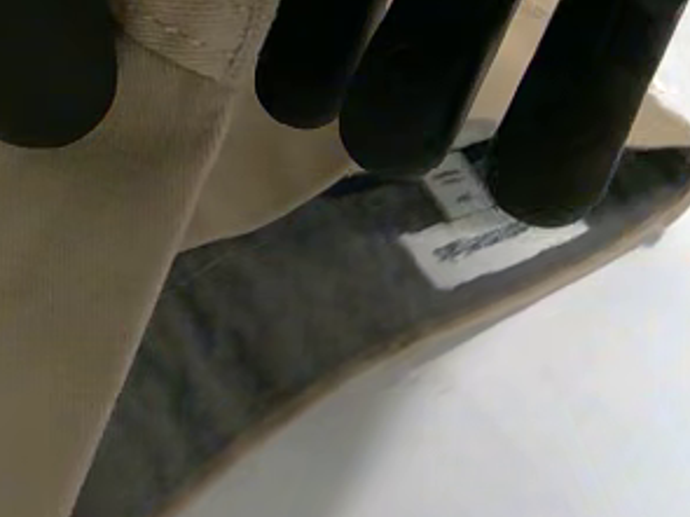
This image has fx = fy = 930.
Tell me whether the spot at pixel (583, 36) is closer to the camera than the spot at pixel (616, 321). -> yes
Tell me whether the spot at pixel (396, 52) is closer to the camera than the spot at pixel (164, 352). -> yes
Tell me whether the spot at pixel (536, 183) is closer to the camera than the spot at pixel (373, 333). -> yes
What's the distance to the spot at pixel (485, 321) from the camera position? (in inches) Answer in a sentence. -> I'd say 9.2 inches.
